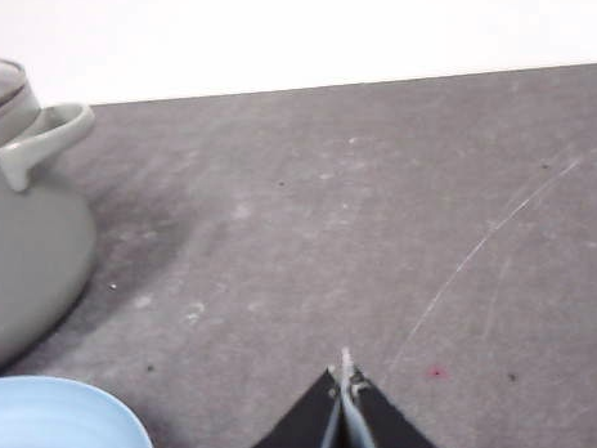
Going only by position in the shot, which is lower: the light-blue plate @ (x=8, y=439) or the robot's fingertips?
In the shot, the light-blue plate @ (x=8, y=439) appears lower than the robot's fingertips.
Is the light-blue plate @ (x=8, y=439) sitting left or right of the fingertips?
Left for the light-blue plate @ (x=8, y=439).
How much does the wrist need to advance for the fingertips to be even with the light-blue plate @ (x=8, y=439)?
About 11.9 cm along the axis.
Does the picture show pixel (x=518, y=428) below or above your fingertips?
In the picture, pixel (x=518, y=428) is below the fingertips.
